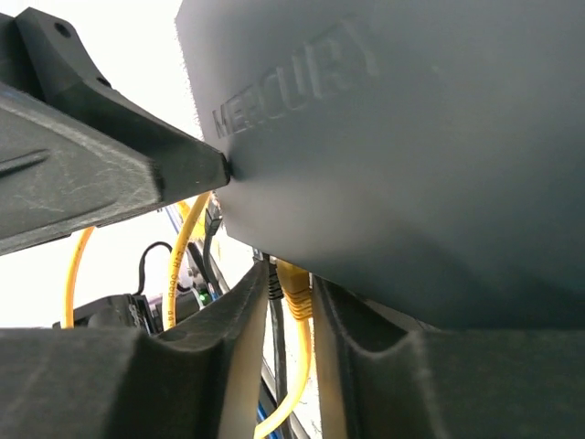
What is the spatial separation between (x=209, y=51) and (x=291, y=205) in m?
0.07

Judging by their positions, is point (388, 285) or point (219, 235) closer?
point (388, 285)

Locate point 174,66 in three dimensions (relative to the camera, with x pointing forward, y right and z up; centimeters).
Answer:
(28.0, -9.3, 12.3)

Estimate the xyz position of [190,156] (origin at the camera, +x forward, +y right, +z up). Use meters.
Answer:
(0.140, -0.040, 0.026)

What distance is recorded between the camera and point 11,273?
593 millimetres

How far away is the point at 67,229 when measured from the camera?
0.10 metres

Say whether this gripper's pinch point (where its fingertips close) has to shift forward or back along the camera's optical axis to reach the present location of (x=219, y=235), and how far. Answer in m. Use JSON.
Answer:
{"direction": "forward", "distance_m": 0.150}

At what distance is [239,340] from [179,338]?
1.2 centimetres

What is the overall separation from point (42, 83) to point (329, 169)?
5.87 inches

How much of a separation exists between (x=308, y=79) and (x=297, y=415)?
23.1cm

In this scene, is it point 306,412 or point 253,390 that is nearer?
point 253,390

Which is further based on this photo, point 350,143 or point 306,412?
point 306,412

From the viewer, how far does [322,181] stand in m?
0.08

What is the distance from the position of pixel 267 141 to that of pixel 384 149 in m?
0.05

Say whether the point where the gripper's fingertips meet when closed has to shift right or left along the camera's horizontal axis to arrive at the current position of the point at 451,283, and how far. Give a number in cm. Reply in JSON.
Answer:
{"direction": "right", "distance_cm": 2.6}

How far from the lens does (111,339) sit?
3.3 centimetres

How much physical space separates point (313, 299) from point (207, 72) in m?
0.09

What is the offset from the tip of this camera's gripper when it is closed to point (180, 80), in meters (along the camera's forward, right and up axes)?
(0.123, -0.084, 0.128)

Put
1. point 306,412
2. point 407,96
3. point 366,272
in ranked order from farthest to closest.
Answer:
point 306,412 → point 366,272 → point 407,96

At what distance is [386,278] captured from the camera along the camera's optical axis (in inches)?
2.81

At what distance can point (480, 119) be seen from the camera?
44 mm

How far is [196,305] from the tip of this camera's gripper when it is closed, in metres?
0.28

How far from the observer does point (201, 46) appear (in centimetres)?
13.0

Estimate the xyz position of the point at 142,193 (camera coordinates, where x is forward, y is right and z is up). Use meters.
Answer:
(0.100, -0.042, 0.008)

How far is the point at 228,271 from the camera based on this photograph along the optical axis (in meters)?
0.31

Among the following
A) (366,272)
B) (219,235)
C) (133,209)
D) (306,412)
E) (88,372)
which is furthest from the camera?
(219,235)

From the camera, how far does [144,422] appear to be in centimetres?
3.5
